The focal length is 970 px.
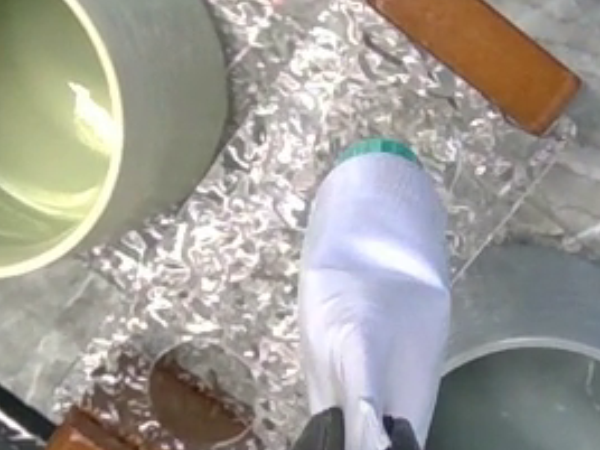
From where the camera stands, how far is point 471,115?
1.071 feet

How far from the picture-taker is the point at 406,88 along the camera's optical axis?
13.08 inches

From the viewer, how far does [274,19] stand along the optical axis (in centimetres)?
33.8

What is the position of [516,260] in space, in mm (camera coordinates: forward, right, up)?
(317, 72, -12)

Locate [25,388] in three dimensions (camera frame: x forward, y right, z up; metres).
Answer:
(0.388, -0.106, -0.065)

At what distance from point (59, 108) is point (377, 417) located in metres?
0.249

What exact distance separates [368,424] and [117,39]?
0.162 meters

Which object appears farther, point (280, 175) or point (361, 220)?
point (280, 175)

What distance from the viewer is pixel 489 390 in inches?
13.82

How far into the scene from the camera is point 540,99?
0.253m

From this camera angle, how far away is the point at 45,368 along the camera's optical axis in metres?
0.385

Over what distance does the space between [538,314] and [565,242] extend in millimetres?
75

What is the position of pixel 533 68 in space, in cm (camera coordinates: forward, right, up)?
(25.1, 6.1, 4.0)

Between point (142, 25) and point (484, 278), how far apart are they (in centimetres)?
12.8

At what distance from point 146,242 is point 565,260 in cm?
15.0

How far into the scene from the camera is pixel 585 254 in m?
0.335

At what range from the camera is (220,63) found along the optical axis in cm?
32.8

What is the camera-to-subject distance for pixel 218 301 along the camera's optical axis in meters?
0.362

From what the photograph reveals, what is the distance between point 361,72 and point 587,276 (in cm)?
10.2
